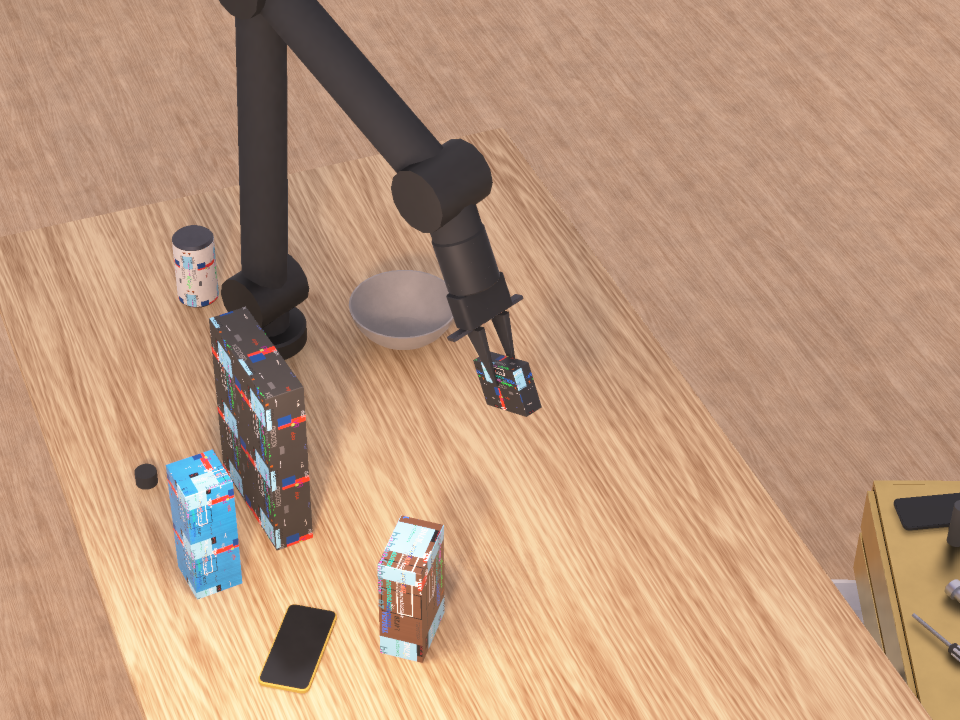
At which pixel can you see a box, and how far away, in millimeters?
(510,386), 2820 millimeters

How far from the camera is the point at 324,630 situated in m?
2.749

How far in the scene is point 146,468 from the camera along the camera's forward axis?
2967 millimetres

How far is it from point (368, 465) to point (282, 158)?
18.34 inches

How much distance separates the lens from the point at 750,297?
15.828 feet

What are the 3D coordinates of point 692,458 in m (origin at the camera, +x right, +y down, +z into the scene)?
(0.315, 0.146, 3.026)

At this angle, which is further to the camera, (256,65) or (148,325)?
(148,325)

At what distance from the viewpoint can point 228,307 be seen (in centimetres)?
316.1

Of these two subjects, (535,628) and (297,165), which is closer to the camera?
(535,628)

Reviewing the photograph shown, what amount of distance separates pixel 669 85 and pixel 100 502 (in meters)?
2.942

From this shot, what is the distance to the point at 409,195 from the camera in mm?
2698

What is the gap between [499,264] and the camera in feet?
11.085

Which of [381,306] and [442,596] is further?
[381,306]

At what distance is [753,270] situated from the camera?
193.05 inches

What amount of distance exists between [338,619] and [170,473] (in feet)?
0.999

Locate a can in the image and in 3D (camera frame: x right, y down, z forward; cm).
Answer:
(195, 266), at (-44.9, -14.8, 322.6)

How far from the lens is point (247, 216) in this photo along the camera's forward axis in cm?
302.6

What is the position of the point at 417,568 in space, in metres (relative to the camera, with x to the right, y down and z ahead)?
(-0.080, 0.267, 2.616)

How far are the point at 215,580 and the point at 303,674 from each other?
201 millimetres
